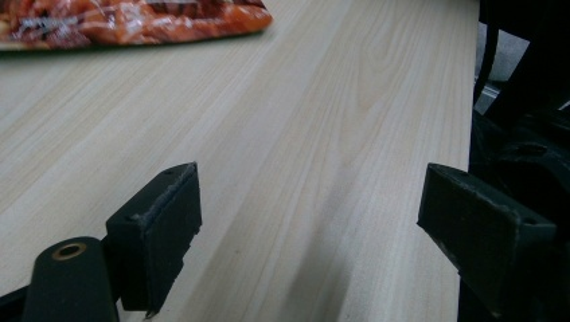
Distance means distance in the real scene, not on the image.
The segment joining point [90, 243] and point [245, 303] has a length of 7 centimeters.
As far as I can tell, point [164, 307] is 11 centimeters from the camera.
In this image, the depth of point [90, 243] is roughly 6 centimeters.
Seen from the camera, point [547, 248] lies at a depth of 6 centimeters.
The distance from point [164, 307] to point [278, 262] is 5 centimeters.
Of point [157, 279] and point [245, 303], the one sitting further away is point [245, 303].
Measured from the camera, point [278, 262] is 12 centimeters away.
